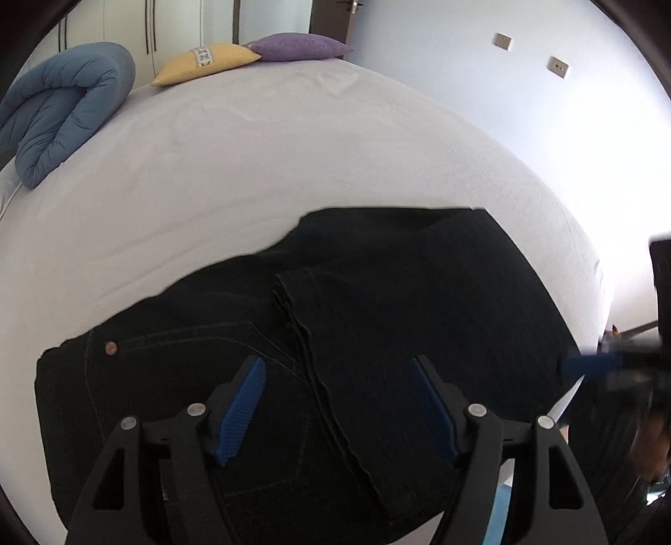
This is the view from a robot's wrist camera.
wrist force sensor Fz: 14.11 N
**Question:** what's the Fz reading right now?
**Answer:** 14.11 N

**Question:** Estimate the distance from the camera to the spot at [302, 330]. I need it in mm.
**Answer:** 175 mm

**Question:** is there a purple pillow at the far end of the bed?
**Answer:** Yes, there is.

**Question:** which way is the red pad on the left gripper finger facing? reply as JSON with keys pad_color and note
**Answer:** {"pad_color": "blue", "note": "The pad on the left finger is blue, not red; it faces inward toward the other finger."}

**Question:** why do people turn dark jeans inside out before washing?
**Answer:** It reduces fading and wear on the outer side of the fabric.

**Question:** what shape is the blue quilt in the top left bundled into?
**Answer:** A thick roll

